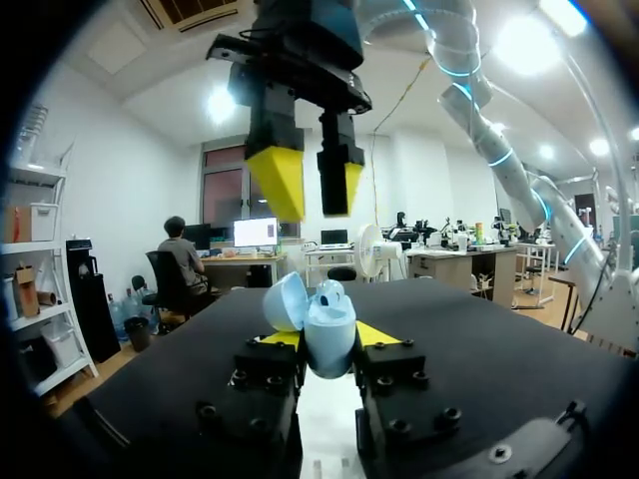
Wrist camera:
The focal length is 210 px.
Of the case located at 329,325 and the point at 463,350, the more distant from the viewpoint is the point at 463,350.
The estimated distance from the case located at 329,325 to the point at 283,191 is 0.06 metres.
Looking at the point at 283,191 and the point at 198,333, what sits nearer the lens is the point at 283,191.
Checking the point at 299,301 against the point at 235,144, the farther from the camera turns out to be the point at 235,144.
